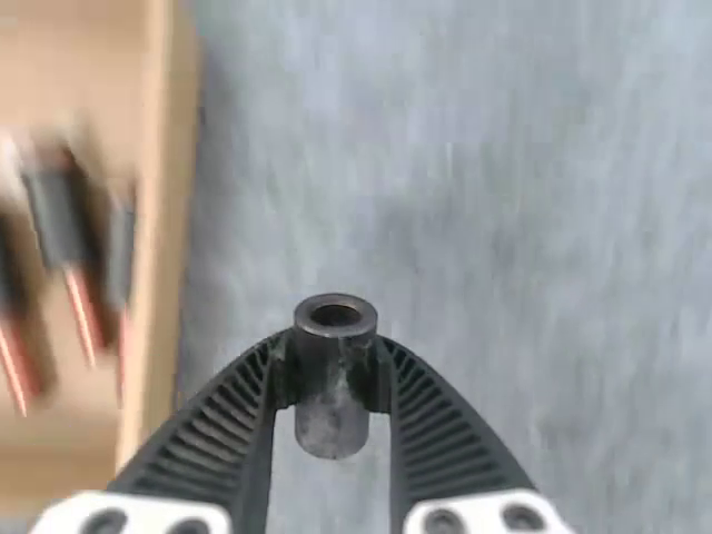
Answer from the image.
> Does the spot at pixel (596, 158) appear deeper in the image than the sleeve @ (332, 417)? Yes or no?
yes
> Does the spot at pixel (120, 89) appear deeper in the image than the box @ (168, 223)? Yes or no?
yes
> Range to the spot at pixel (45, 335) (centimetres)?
It's roughly 18.4 cm from the lens.
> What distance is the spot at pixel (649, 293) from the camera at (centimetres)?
Around 20.0 cm.
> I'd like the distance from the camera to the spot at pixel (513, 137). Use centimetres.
Looks like 20.3 cm.
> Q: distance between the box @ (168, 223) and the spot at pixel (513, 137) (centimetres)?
That's roughly 13.6 cm.
